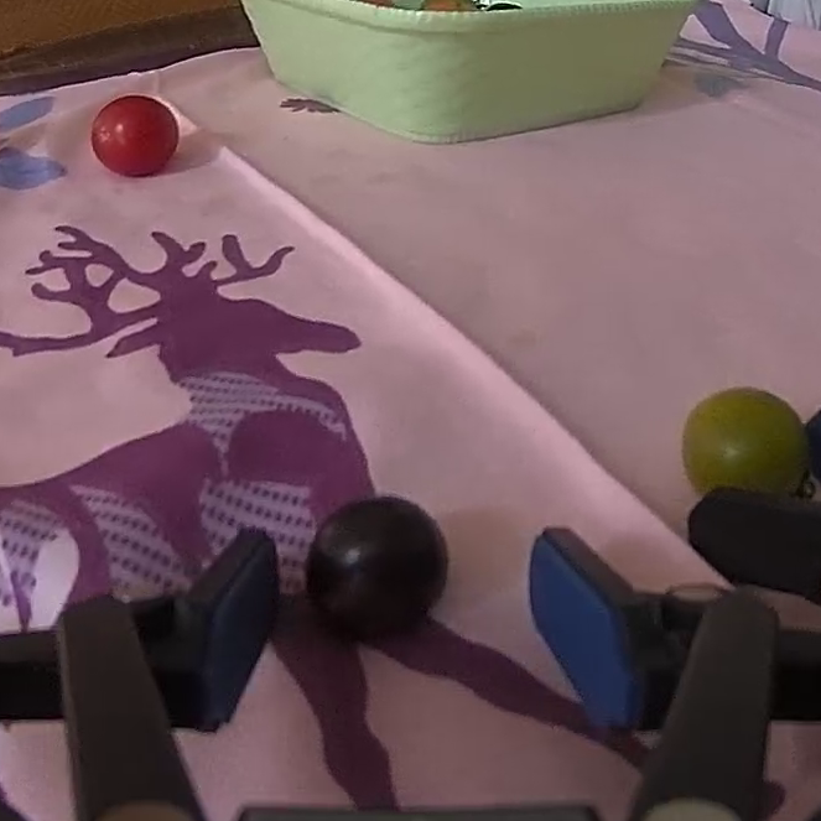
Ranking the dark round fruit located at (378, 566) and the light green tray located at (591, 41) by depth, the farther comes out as the light green tray.
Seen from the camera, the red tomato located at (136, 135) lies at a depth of 0.30 meters.
